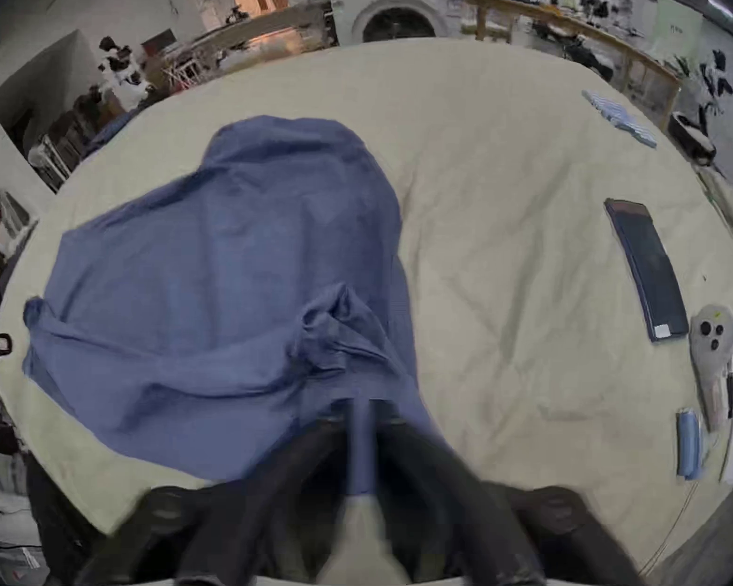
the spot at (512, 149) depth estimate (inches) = 10.4
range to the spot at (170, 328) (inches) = 7.3
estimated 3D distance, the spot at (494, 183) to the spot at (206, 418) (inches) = 13.0
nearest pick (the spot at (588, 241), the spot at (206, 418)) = spot at (206, 418)
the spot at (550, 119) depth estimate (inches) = 11.6
